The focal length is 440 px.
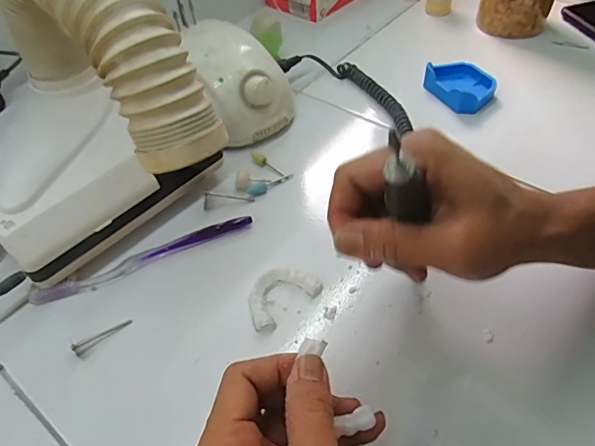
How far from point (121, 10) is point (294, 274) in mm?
216

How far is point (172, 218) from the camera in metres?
0.410

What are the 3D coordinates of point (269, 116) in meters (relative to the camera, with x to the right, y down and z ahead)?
(-0.029, -0.111, 0.462)

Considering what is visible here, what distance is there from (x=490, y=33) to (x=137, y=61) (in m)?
0.519

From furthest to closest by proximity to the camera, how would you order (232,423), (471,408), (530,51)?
(530,51) > (471,408) > (232,423)

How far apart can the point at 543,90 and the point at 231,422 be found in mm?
499

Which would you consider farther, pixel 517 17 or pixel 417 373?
pixel 517 17

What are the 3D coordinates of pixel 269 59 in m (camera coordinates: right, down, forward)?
(-0.030, -0.173, 0.469)

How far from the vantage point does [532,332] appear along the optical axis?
32.6 centimetres

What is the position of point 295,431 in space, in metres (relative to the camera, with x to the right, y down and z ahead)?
(-0.001, 0.100, 0.213)

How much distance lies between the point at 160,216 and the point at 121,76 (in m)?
0.165

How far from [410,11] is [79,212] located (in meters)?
0.547

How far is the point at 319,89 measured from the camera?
53.7cm

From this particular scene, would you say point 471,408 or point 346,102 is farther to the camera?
point 346,102

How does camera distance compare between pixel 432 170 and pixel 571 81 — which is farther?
pixel 571 81

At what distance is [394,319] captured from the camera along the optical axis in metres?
0.337

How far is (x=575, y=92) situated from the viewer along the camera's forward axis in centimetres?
50.2

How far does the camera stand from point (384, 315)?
0.339 metres

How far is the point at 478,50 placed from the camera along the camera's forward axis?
58.2cm

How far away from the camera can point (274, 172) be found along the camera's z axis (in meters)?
0.441

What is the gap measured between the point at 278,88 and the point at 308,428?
1.135ft

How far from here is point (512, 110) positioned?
1.617ft

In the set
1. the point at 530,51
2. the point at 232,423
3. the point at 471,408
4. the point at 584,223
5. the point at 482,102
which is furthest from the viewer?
the point at 530,51
